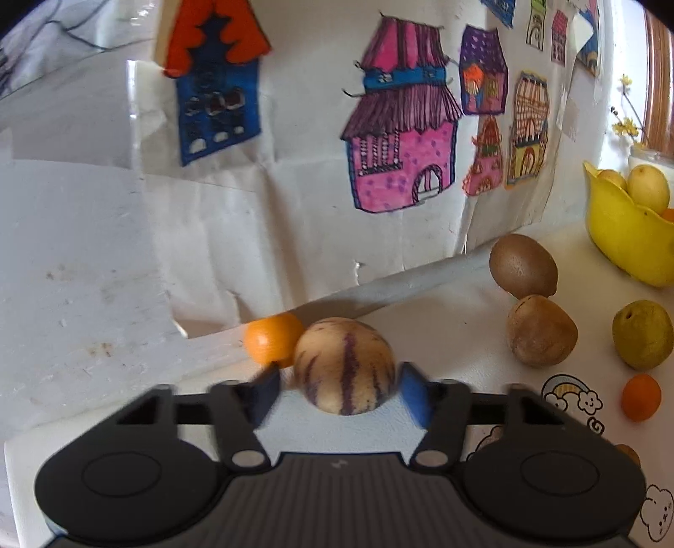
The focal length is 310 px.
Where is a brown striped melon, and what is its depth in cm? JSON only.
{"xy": [345, 366], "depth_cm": 13.6}
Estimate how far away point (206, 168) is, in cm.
11.6
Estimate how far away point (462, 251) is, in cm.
22.0
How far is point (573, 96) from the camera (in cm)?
22.8
